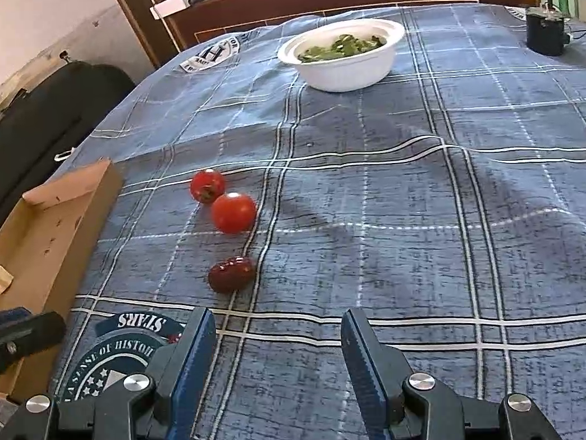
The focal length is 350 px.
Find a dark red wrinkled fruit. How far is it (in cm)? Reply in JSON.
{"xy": [231, 273], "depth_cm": 22.9}
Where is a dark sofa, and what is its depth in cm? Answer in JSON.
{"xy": [30, 139], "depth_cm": 104.3}
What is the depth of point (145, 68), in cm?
150.9
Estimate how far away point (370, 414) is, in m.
0.078
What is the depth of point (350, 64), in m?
0.318
